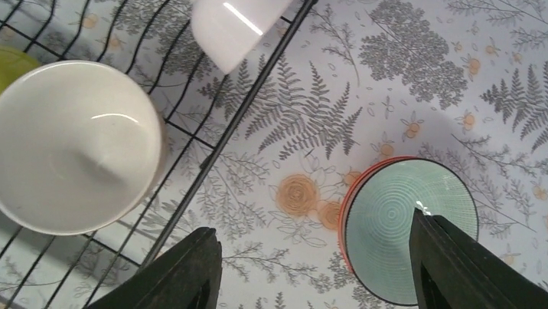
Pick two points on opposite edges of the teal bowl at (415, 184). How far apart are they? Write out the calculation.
Actual size ≈ 11.1 cm
Edge pixels: (357, 278), (454, 173)
Size in pixels = √((454 − 357)² + (278 − 173)²) = 143 px
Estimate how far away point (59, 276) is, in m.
0.287
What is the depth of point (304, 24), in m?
0.327
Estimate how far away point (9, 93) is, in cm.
21.7
